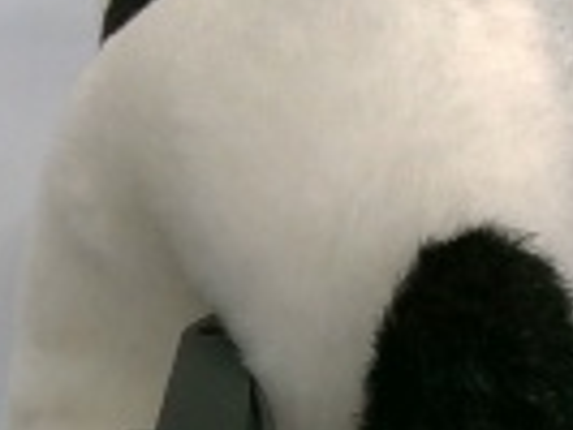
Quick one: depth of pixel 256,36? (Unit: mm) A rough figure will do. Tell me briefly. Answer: That's 100 millimeters.
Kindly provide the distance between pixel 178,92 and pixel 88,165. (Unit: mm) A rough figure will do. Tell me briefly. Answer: Best guess: 19 millimeters.
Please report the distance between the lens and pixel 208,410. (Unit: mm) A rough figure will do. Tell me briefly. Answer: Close to 84 millimeters.
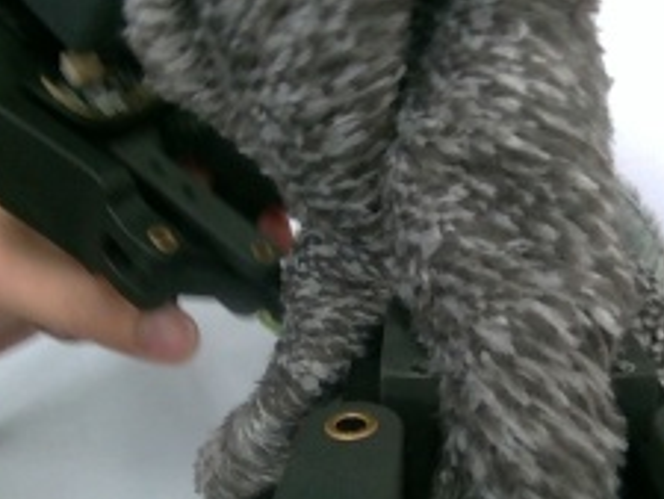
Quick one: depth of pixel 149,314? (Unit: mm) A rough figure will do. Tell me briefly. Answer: That's 176 millimeters.
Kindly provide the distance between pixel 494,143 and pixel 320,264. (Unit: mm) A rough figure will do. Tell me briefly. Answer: Best guess: 33 millimeters.
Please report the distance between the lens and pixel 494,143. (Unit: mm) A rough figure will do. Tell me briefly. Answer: Close to 78 millimeters.
